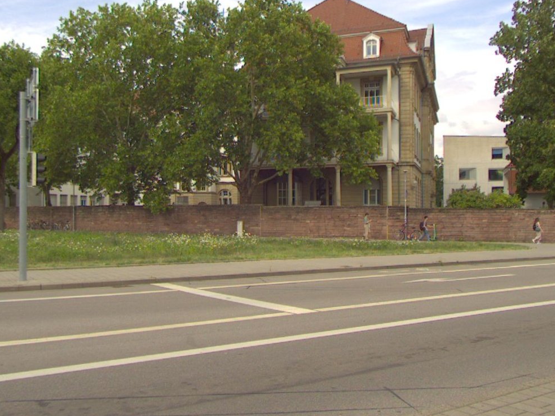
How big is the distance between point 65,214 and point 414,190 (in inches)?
1366

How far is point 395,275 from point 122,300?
8.04 m

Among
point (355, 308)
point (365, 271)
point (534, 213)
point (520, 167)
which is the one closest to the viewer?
point (355, 308)

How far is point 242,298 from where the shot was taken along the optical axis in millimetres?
10873

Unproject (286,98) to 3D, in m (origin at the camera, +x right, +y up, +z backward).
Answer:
(0.53, 7.16, -38.15)

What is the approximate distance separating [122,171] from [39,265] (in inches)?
1123

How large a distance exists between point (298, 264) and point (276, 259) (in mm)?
1775

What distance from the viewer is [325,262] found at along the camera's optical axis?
1883cm

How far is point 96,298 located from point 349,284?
6.02m

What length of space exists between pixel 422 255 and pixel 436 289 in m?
10.5

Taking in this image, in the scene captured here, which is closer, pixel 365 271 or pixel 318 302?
pixel 318 302

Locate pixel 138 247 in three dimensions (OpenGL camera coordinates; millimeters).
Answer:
(-5085, -1400, -19871)

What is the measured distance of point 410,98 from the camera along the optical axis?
2047 inches

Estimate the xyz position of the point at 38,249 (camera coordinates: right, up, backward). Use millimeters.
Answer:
(-7962, -1334, -17770)

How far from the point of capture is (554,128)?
46445mm

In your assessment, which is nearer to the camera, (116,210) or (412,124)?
(116,210)

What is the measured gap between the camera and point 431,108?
75833 millimetres

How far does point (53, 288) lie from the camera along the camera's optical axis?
12.2 meters

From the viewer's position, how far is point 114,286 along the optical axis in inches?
507

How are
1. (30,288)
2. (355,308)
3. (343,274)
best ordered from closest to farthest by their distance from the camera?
(355,308) < (30,288) < (343,274)

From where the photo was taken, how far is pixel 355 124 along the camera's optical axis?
4375 cm

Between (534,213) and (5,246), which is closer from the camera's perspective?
(5,246)

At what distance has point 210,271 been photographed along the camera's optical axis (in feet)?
51.9
